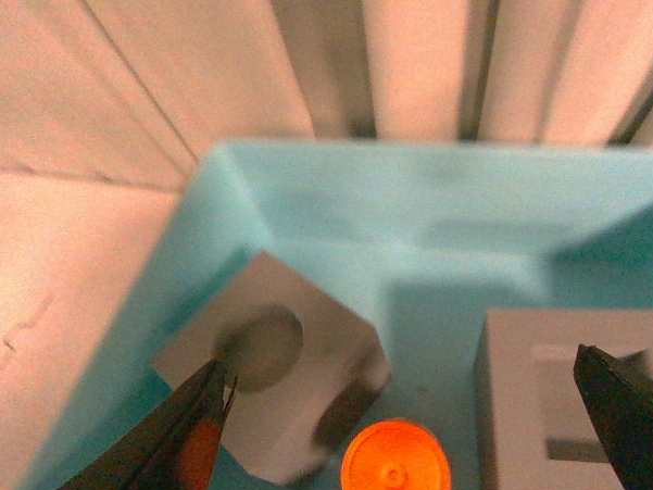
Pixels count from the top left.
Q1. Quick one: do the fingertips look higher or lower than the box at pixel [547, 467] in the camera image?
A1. higher

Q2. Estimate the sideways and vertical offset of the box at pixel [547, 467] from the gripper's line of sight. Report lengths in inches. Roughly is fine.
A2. right: 3; down: 3

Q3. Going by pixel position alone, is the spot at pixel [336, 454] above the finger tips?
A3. no

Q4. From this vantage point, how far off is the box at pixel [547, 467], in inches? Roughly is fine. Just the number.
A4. 7

